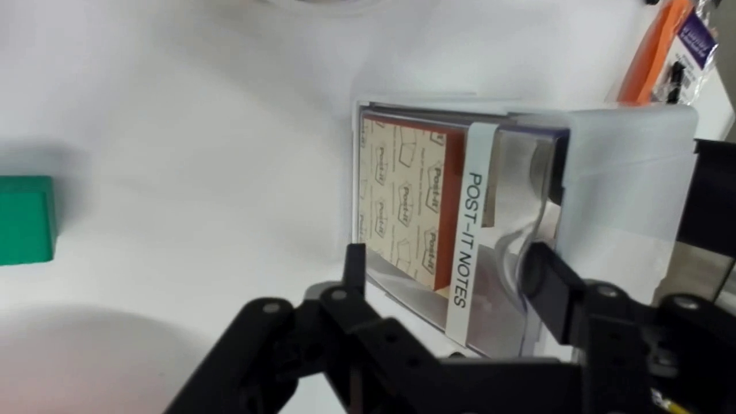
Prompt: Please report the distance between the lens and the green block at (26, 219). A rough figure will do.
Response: 0.17 m.

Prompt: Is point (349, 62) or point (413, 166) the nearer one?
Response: Point (413, 166).

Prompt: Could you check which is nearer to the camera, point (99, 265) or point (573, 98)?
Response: Point (99, 265).

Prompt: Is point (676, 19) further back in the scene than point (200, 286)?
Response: Yes.

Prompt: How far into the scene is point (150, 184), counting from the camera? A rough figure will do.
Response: 0.22 m.

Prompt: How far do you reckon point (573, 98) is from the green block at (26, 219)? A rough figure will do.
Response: 0.39 m.

